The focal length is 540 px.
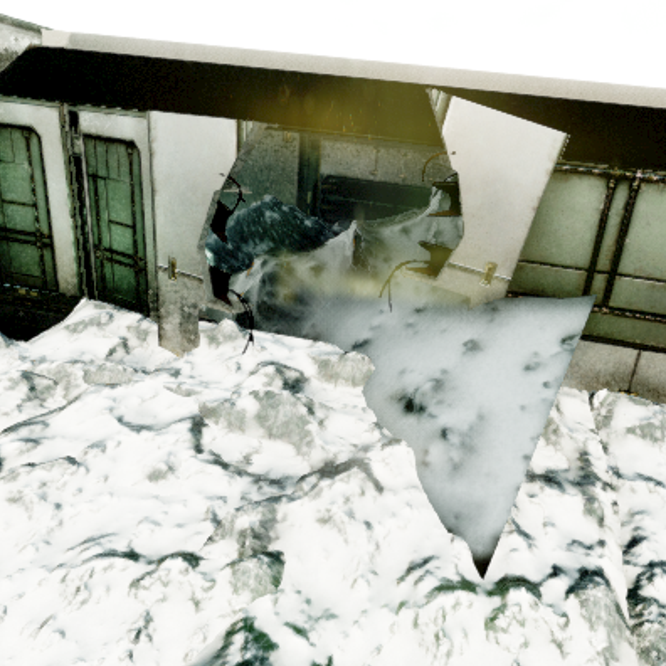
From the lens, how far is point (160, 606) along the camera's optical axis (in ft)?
11.4

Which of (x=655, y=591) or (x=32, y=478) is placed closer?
(x=655, y=591)

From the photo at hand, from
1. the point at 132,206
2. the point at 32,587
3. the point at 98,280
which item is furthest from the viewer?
the point at 98,280

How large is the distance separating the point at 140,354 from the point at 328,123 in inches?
136

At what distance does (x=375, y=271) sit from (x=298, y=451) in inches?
124

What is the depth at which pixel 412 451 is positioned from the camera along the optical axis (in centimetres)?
488

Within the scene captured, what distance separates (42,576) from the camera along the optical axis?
3.74 metres

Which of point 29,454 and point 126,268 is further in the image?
point 126,268

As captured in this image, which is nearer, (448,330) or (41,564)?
(41,564)

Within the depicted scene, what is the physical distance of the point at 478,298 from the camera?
6014 millimetres

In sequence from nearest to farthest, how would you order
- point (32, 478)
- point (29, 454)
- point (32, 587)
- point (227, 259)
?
point (32, 587) < point (32, 478) < point (29, 454) < point (227, 259)

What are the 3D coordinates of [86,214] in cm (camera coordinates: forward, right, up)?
(739, -310, 150)

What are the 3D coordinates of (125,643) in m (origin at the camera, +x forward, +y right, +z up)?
(3.28, -1.22, -1.85)

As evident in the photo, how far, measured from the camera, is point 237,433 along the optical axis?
5.20m

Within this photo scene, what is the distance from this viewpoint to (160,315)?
6540 mm

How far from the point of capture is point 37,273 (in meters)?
8.05

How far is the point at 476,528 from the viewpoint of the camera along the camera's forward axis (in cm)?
400

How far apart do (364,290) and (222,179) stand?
2.58 m

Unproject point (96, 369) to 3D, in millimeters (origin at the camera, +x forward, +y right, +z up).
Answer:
(5939, -2431, -391)

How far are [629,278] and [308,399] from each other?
3665mm

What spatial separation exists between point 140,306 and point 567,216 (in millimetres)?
5271

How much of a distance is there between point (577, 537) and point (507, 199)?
3.43 meters

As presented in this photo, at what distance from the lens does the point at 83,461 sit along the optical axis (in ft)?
15.3
